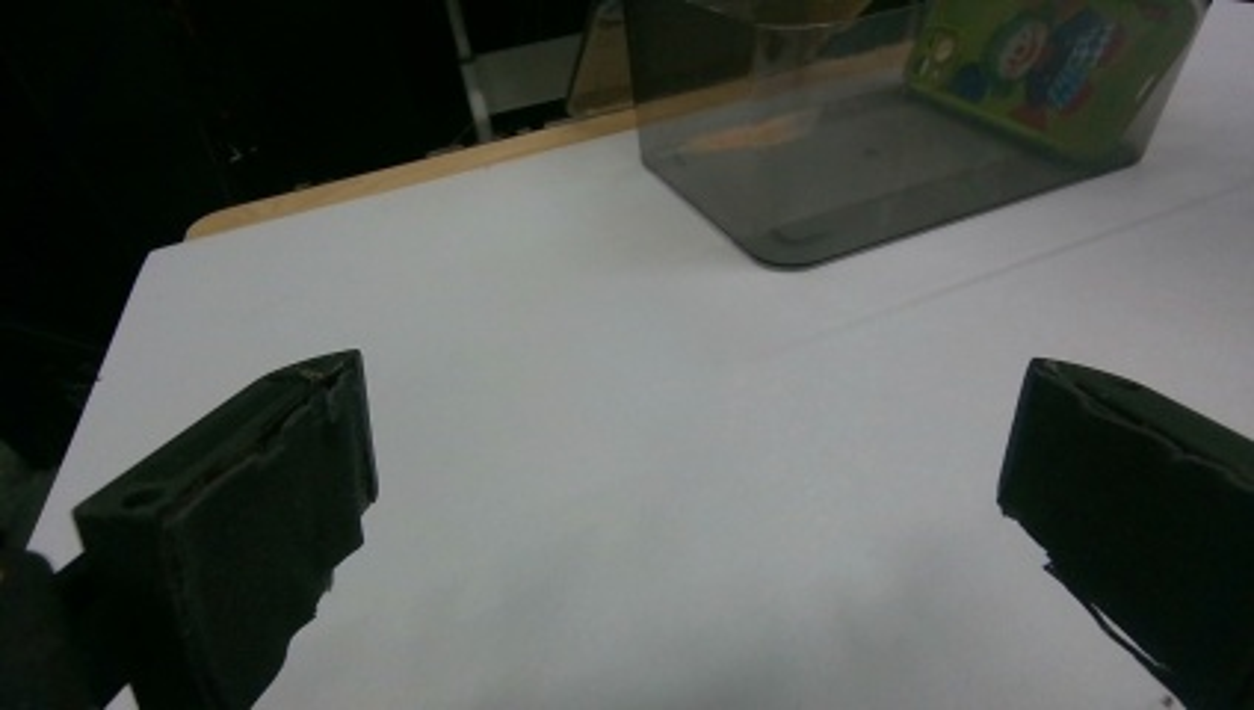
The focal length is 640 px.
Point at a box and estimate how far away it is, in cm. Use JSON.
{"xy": [856, 119], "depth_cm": 24.4}
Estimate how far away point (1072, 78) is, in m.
0.27
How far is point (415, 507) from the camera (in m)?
0.20
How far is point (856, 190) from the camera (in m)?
0.26
